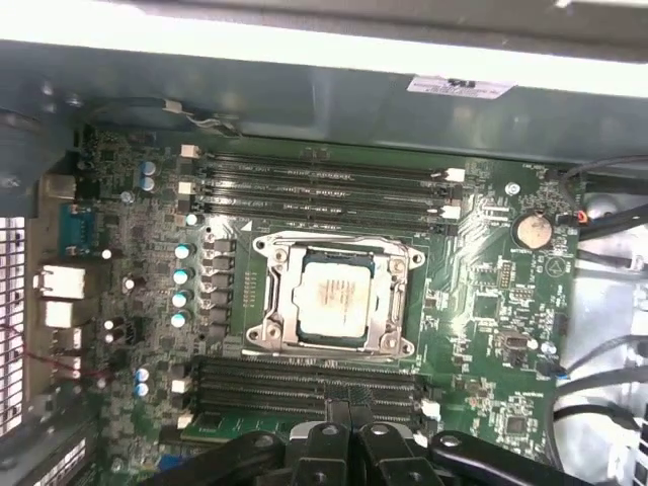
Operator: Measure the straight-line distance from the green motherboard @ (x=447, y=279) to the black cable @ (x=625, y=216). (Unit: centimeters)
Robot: Approximately 12.1 centimetres.
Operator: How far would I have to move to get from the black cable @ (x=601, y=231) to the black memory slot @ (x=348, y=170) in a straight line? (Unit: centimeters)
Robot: About 16.6 centimetres.
